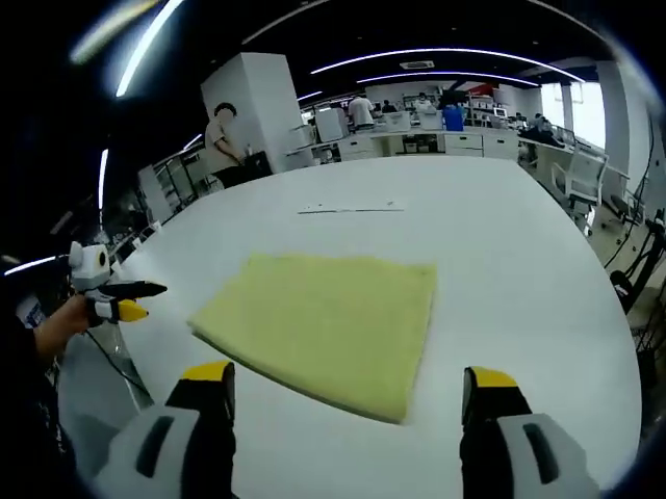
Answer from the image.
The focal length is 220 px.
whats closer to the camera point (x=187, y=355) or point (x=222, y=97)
point (x=187, y=355)
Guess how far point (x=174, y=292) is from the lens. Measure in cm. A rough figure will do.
43 centimetres
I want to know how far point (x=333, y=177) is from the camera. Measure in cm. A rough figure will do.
83 centimetres
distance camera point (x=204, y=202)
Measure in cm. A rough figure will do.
138 centimetres
